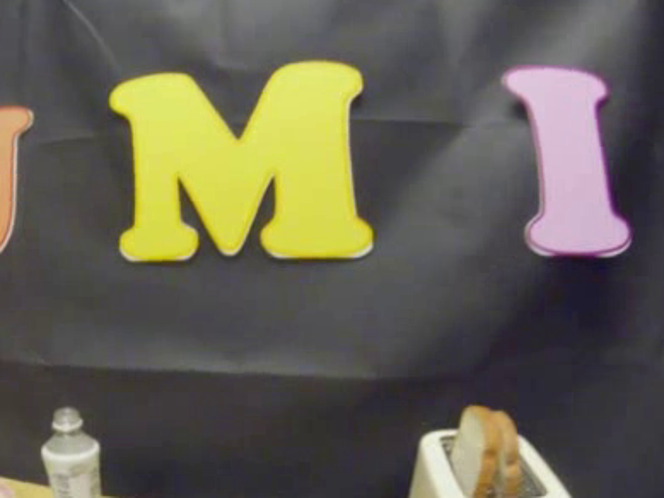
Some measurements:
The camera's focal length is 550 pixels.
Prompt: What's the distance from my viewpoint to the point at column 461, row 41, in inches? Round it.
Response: 30 in

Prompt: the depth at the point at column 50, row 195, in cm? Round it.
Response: 72 cm

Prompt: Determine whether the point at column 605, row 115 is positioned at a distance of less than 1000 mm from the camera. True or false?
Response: true

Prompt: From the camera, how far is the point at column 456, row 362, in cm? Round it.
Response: 74 cm

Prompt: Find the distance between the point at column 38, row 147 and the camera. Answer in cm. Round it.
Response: 72 cm

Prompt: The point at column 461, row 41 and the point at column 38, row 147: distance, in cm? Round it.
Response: 66 cm

